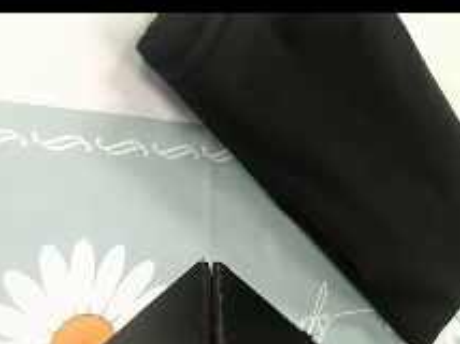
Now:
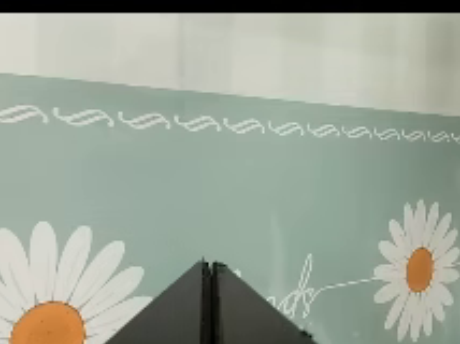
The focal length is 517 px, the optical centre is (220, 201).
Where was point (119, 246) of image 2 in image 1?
[149, 265]
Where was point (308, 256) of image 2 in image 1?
[323, 284]
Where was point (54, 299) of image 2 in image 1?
[90, 312]
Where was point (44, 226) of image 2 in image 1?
[83, 245]
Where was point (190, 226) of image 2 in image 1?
[214, 250]
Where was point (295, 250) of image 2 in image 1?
[311, 277]
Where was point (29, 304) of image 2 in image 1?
[67, 315]
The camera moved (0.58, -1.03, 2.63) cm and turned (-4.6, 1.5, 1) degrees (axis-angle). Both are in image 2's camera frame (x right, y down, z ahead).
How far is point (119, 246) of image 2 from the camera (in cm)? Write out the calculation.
In image 1: (149, 265)
Lens distortion: small
Corrected for the turn = (149, 265) rotated by (4.6, -1.5, -1) degrees = (136, 225)
Disparity in y = 225 - 246 = -21 px
Pixels from centre = 225 - 201 = 24 px
Depth = (focal length * move down - pixels from centre * move ahead) / disparity = (517 * (-1.03) - 24 * 2.63) / (-21) = (-532.51 - 63.12) / (-21) = -595.63 / (-21) = 28.4 cm
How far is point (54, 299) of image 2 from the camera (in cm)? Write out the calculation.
In image 1: (90, 312)
Lens distortion: small
Corrected for the turn = (90, 312) rotated by (4.6, -1.5, -1) degrees = (79, 272)
Disparity in y = 272 - 299 = -27 px
Pixels from centre = 272 - 201 = 71 px
Depth = (focal length * move down - pixels from centre * move ahead) / disparity = (517 * (-1.03) - 71 * 2.63) / (-27) = (-532.51 - 186.73) / (-27) = -719.24 / (-27) = 26.6 cm
